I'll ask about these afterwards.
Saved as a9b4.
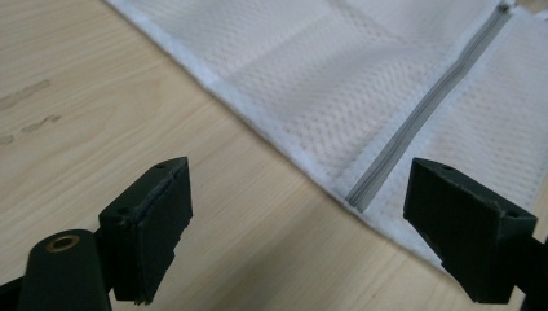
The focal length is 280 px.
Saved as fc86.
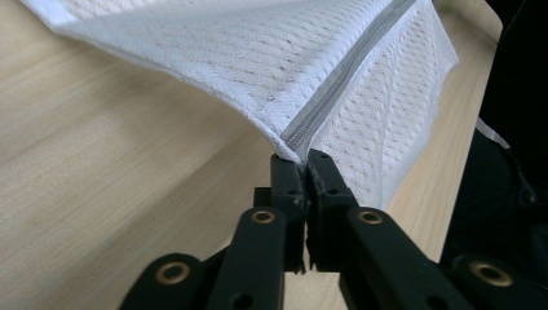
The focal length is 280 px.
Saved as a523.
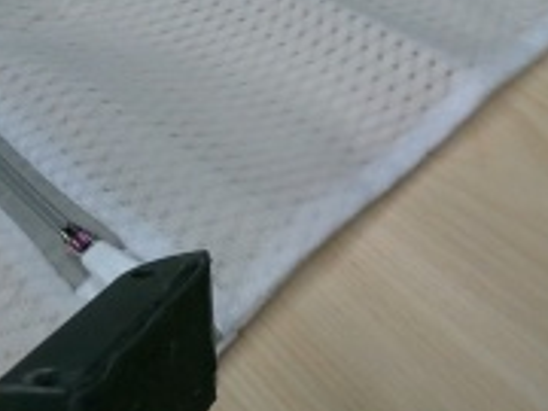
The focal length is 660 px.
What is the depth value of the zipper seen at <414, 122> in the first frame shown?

Estimated at 193 mm.

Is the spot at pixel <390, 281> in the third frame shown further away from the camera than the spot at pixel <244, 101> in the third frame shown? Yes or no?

No

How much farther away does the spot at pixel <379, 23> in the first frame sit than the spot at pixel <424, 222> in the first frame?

Close to 148 mm.

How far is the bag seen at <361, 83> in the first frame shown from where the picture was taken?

About 197 mm from the camera.

